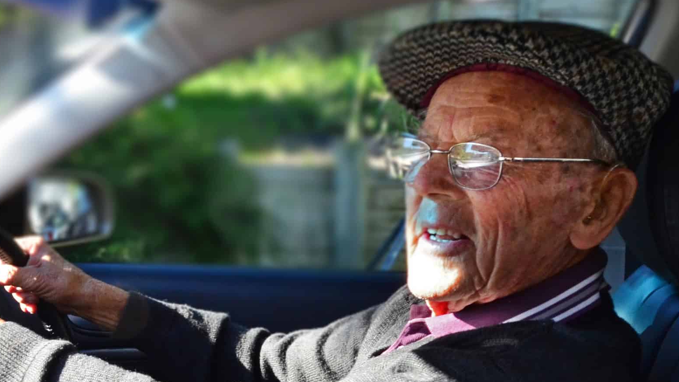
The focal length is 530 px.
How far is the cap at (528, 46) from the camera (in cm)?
53.0
